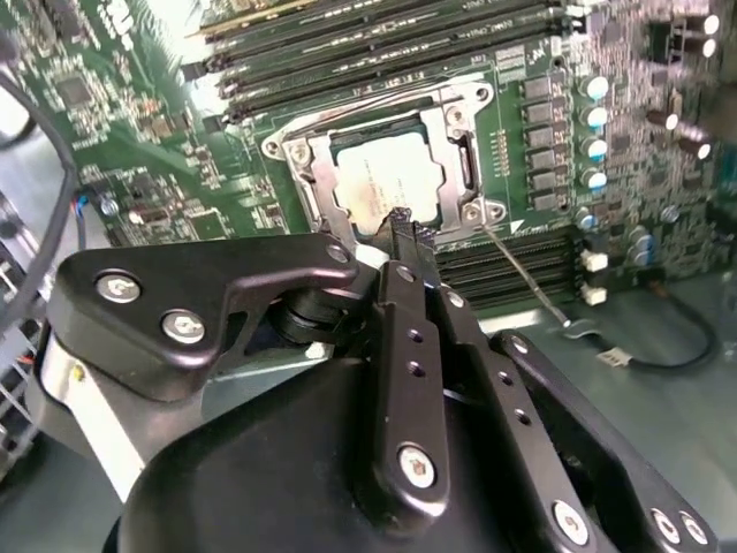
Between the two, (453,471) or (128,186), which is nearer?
(453,471)

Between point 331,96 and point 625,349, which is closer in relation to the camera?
point 331,96

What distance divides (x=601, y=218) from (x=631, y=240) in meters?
0.021

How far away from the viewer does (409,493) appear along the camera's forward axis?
58mm

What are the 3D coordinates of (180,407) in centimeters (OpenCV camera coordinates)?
(-2.9, 2.1, 7.2)

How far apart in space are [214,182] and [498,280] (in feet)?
0.489

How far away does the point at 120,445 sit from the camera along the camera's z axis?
2.56 inches

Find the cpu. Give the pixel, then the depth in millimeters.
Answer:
[386,186], 206 millimeters

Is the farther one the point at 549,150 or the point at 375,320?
the point at 549,150

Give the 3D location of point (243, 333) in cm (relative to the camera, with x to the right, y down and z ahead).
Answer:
(-2.6, 1.3, 9.7)

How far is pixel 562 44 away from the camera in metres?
0.182

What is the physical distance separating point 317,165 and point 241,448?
0.159m

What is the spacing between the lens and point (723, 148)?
0.200 metres

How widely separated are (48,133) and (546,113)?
0.694 ft

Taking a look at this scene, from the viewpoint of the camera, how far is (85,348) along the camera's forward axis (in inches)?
2.70

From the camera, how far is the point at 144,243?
9.18 inches

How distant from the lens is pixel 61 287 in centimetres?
6.7

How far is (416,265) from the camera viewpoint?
0.132 meters
